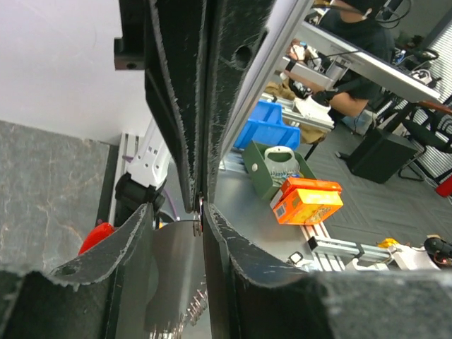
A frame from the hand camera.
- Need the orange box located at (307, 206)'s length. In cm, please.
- approximately 16.0 centimetres
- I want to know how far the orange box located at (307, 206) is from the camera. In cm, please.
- approximately 74.3 centimetres
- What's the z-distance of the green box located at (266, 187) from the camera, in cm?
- approximately 82.0 centimetres
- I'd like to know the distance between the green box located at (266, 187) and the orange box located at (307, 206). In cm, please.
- approximately 11.8 centimetres
